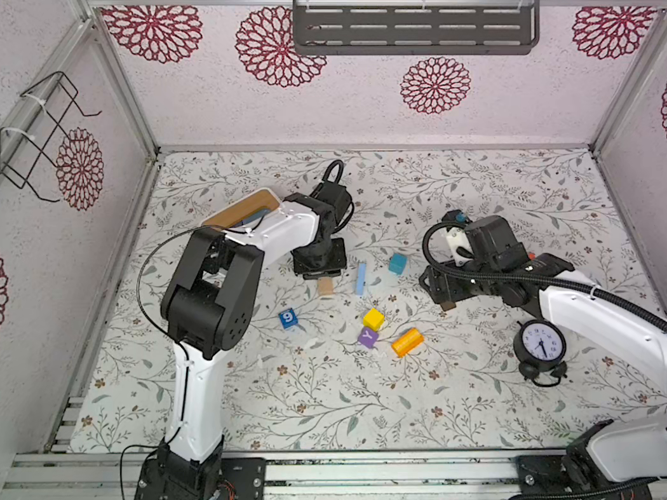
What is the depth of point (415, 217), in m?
1.103
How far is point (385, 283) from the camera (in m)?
0.995
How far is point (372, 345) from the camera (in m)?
0.903
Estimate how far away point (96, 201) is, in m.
1.036
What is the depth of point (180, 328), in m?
0.571
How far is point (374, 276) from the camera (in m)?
0.999
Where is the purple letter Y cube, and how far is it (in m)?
(367, 337), 0.903 m
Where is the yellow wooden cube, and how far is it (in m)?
(374, 320), 0.916 m
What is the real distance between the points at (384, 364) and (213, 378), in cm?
38.8
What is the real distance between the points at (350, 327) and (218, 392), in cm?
34.4
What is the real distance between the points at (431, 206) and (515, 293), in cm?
51.7
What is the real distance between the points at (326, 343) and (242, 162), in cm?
53.0
